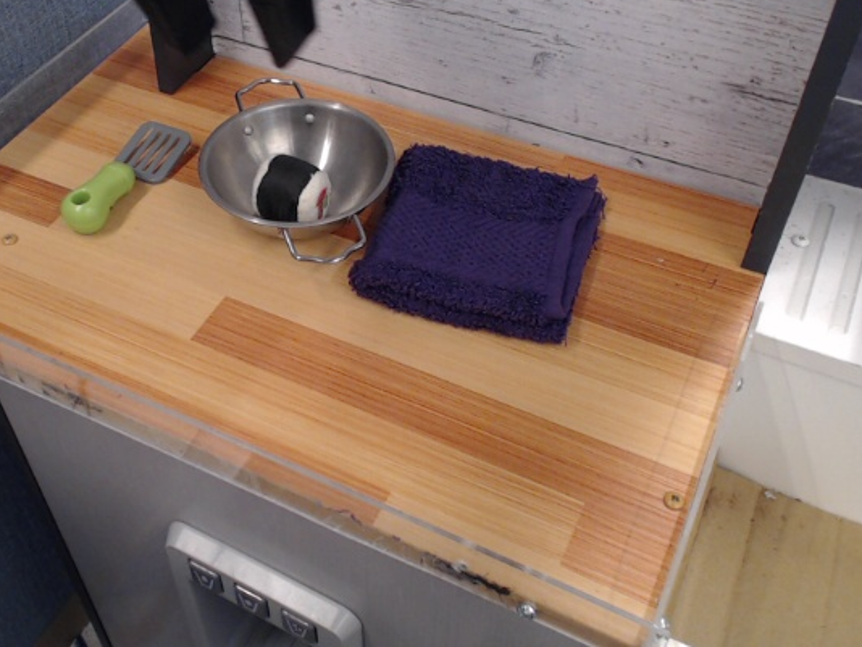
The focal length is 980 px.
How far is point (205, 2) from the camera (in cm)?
44.3
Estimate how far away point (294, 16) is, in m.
0.406
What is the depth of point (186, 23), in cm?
43.5
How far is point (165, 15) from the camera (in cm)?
42.3
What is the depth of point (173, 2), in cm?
42.6
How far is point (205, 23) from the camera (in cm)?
44.6
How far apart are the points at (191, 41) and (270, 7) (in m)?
0.070
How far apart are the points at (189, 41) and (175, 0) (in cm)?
2.0
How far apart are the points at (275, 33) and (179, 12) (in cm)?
6.0
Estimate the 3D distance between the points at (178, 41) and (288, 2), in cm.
6.1
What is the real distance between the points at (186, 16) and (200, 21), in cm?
1.0
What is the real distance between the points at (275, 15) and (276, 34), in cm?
1.1
